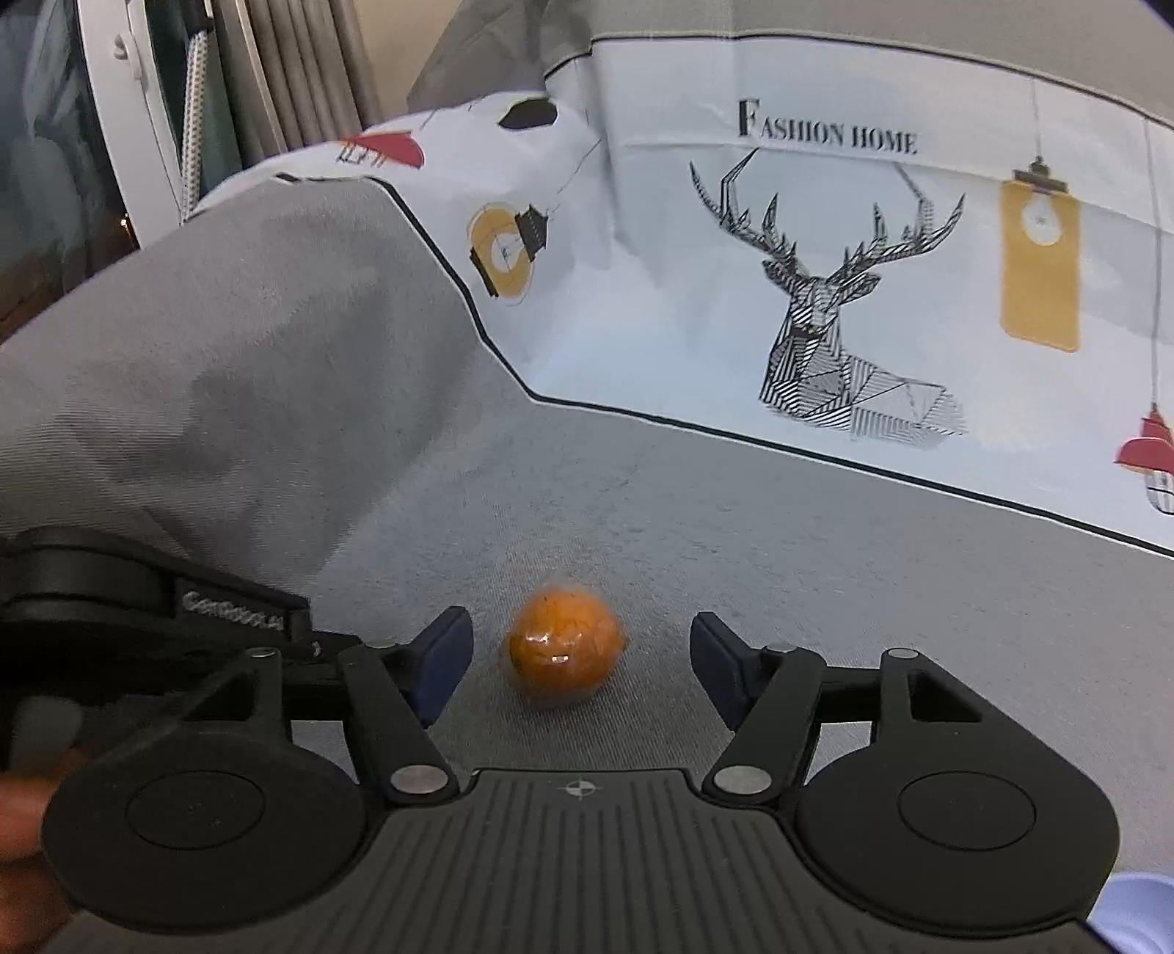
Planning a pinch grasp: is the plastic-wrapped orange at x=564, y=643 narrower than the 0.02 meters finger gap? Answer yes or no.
No
